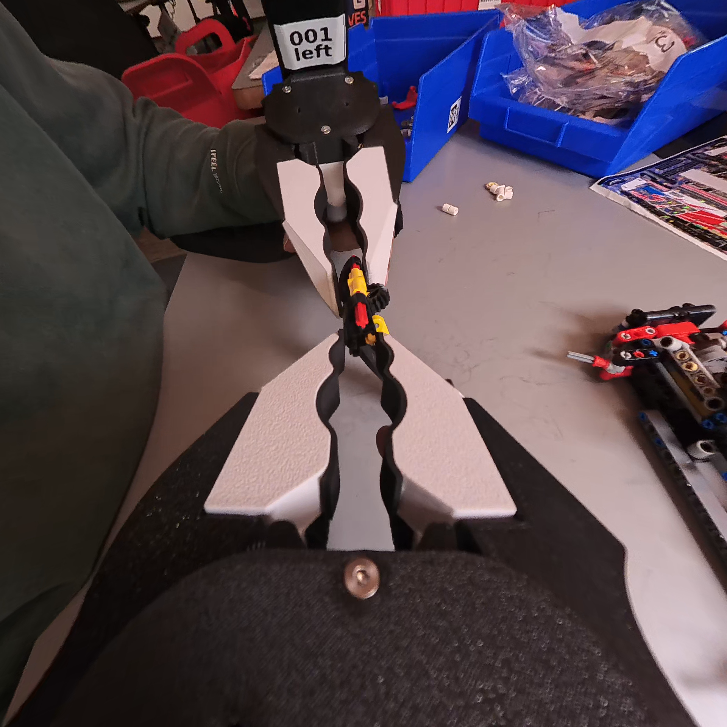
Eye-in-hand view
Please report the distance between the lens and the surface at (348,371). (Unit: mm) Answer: 238 millimetres.
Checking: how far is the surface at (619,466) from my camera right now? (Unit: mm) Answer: 178 millimetres.
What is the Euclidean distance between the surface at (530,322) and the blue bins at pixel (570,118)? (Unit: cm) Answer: 25 centimetres.
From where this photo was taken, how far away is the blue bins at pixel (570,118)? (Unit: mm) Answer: 321 millimetres.
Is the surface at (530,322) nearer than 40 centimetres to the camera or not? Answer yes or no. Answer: Yes.
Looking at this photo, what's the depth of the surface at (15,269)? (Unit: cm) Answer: 18 centimetres.
